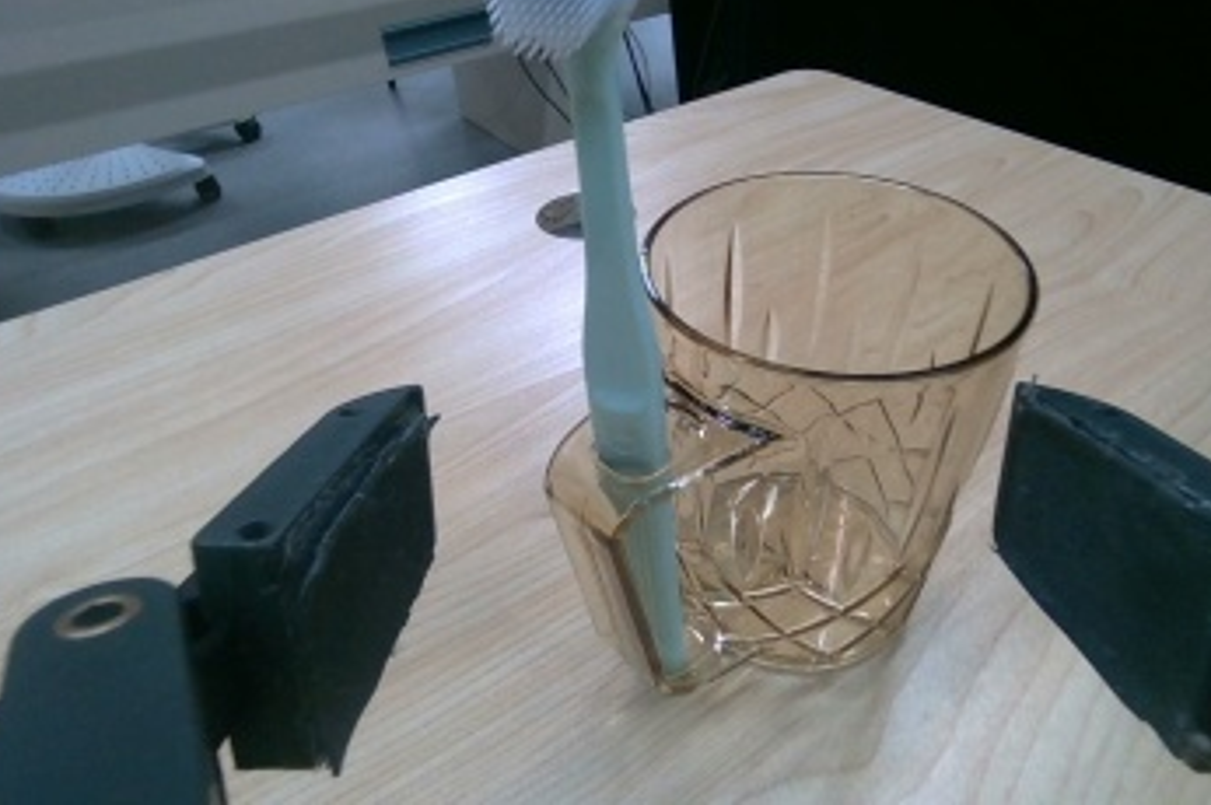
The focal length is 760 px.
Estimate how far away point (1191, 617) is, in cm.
6.8
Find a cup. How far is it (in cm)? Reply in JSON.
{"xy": [841, 288], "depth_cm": 19.4}
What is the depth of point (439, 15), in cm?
139.2
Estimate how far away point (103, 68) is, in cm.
114.2
